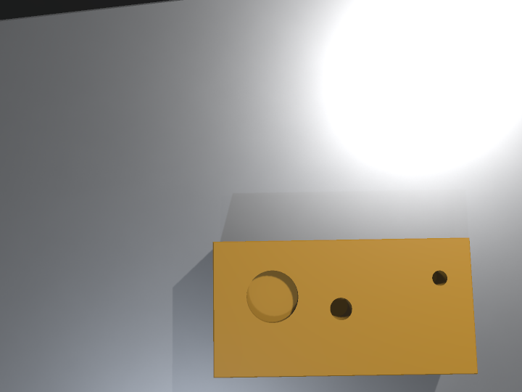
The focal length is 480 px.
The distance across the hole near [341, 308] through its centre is 0.011 m.
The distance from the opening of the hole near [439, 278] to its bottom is 0.015 m.
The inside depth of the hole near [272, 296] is 0.004 m.
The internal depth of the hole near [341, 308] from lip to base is 0.013 m.
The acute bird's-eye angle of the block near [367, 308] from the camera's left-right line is 1°.
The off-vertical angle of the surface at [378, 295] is 90°.
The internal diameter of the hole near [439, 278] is 0.008 m.
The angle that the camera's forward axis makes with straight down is 6°.
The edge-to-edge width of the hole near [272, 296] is 0.026 m.
